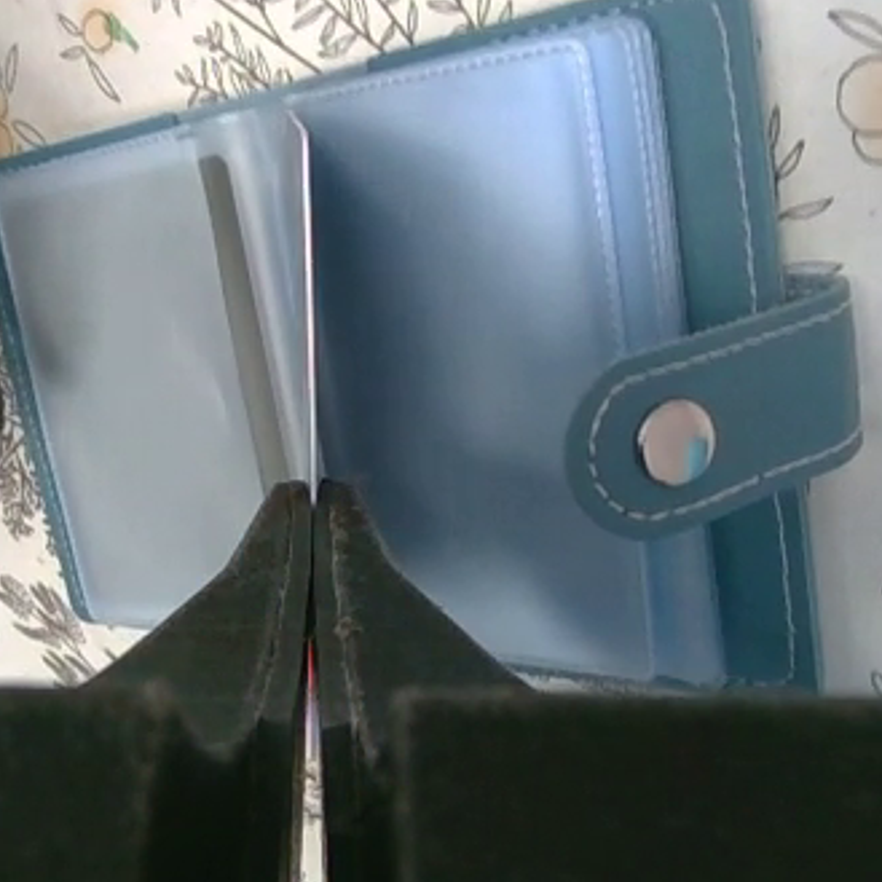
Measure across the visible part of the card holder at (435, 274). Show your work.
Actual size ≈ 9.9 cm
Opposite edges: (356, 72), (517, 664)
Size in the image = √((517 − 356)² + (664 − 72)²) = 614 px
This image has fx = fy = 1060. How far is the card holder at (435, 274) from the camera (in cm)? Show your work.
Distance = focal length × actual size / size in the image = 1060 × 9.9 / 614 = 17.1 cm
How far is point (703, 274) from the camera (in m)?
0.142
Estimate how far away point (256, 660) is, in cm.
8.4
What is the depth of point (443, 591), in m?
0.176
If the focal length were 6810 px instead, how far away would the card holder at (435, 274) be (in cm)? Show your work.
Distance = focal length × actual size / size in the image = 6810 × 9.9 / 614 = 109.8 cm
